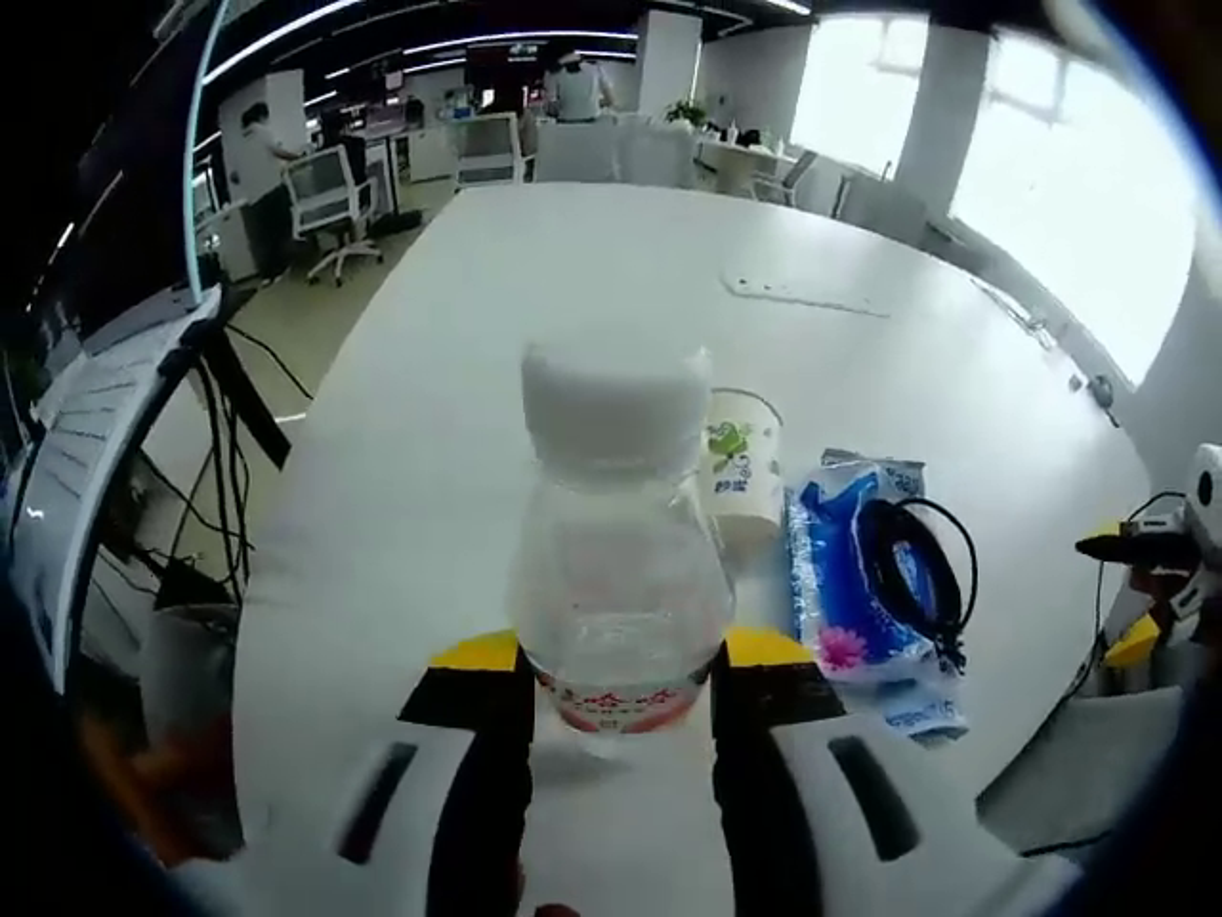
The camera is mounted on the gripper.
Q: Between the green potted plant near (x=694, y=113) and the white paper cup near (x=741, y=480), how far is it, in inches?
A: 142.2
